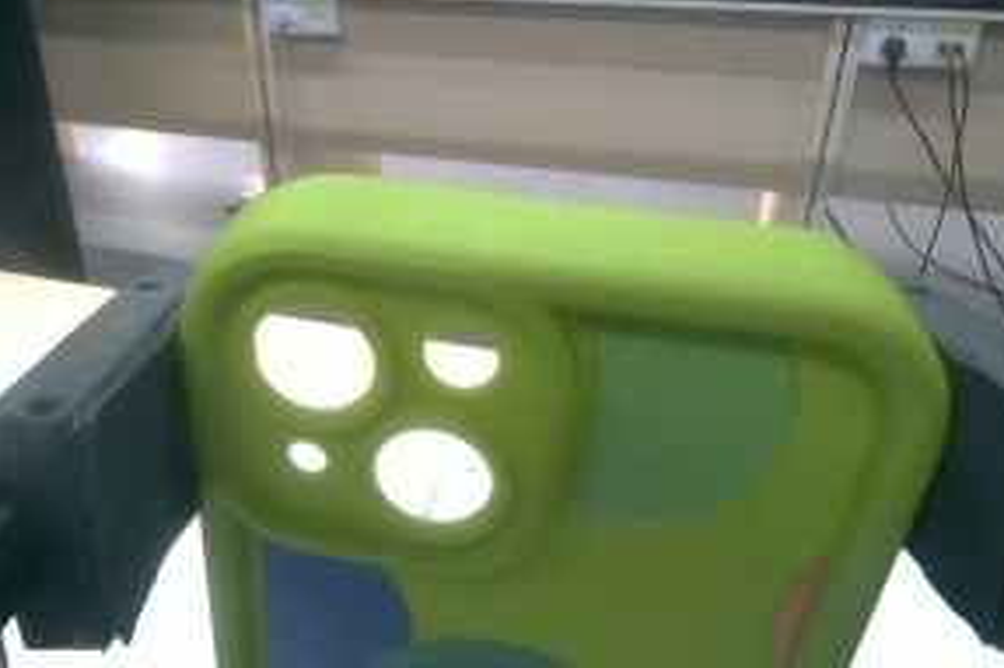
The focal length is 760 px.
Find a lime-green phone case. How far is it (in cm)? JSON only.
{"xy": [568, 417], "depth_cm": 7.6}
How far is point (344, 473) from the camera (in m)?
0.083
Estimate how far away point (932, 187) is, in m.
1.430
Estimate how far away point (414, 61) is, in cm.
161.8
